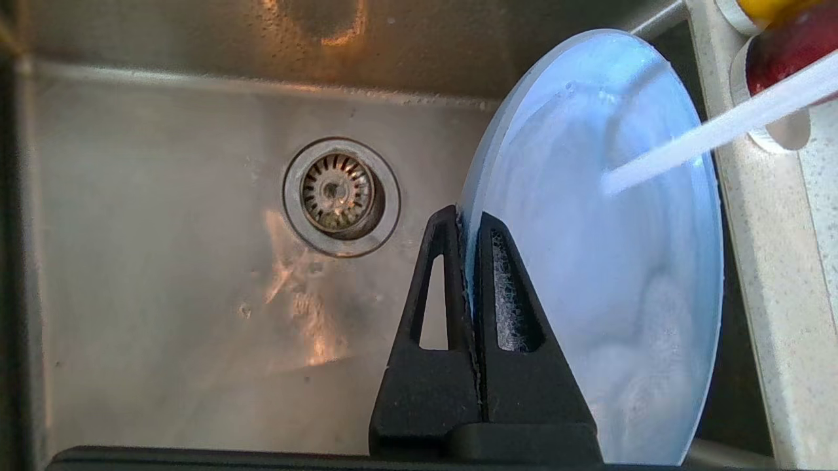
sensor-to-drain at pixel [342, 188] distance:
44.4 centimetres.
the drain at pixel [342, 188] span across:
12.2 centimetres.
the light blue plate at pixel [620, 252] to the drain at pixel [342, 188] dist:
30.4 centimetres.
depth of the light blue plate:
20.3 centimetres.
